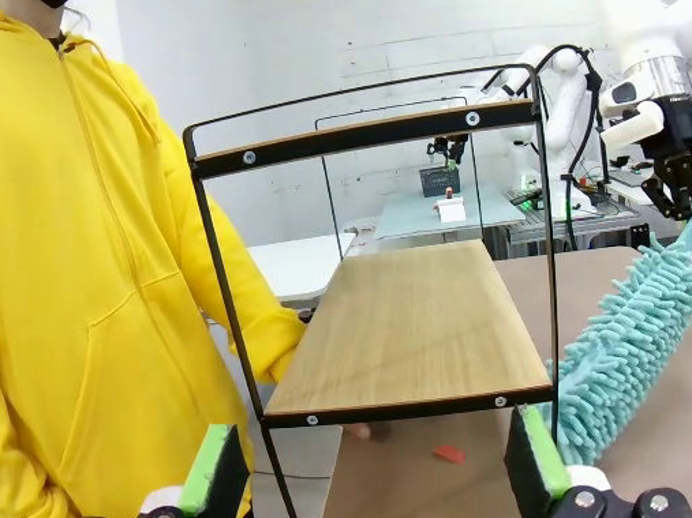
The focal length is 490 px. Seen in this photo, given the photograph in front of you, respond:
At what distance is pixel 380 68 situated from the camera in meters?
3.25

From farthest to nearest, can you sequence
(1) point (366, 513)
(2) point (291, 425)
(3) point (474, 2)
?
(3) point (474, 2) > (1) point (366, 513) > (2) point (291, 425)

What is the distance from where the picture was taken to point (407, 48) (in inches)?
125.84

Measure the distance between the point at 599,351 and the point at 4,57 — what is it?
2.136 feet

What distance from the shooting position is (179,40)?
7.299 ft

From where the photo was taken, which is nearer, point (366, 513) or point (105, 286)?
point (366, 513)

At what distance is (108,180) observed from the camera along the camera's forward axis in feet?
1.77

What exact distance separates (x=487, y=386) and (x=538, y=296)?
584 mm

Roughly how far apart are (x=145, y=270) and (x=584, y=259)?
85.7cm

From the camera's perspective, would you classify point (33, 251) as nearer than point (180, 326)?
Yes

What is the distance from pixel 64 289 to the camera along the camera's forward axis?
449mm

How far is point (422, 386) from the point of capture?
1.069 feet

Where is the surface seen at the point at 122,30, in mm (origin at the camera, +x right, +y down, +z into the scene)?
(-900, -944, 1721)

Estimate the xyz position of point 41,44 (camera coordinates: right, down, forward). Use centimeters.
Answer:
(-35.1, -25.8, 46.2)

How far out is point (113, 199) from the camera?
1.783ft

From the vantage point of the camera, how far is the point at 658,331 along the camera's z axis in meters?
0.38

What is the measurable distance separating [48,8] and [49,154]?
203 millimetres

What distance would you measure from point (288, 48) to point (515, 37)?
1.59m

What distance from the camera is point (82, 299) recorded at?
0.47 m

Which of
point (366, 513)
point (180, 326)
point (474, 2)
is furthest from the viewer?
point (474, 2)

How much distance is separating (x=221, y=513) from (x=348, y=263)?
549 mm

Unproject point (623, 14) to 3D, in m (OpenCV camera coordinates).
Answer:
(0.317, -0.289, 0.460)
